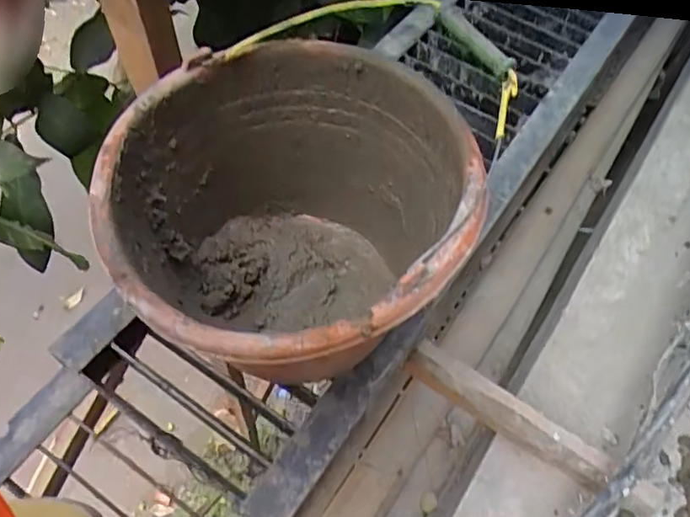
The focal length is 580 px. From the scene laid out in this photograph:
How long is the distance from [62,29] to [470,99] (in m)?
0.609

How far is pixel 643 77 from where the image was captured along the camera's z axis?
119.2cm

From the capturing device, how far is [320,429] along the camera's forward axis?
0.507m

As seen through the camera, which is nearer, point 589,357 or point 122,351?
point 122,351

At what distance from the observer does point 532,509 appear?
608 mm

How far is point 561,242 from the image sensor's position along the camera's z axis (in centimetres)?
102.5

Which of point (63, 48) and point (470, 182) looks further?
point (63, 48)

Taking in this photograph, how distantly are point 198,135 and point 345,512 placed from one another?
0.495 m

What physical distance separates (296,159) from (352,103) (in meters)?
0.092

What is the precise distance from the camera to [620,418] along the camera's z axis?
684 mm

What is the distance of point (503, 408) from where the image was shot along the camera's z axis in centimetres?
61.7

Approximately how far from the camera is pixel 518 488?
0.618 m

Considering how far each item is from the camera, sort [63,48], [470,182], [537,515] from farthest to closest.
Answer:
[63,48] → [537,515] → [470,182]

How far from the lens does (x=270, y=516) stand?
0.465 meters

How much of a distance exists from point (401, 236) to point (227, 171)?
0.199 meters

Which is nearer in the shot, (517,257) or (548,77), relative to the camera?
(548,77)

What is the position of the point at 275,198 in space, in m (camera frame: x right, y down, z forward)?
(-0.075, -0.065, 0.629)

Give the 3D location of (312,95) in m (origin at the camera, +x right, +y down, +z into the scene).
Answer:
(-0.029, -0.149, 0.532)

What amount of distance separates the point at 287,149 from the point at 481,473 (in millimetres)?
402

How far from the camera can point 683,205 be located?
833 millimetres

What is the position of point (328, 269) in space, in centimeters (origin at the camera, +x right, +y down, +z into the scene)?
(-1.6, 1.0, 56.5)

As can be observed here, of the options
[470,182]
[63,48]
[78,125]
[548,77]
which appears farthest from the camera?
[78,125]

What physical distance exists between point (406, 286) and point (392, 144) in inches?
8.53
